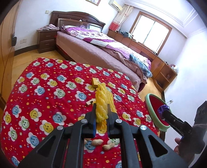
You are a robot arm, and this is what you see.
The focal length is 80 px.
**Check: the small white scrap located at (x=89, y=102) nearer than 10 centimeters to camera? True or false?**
False.

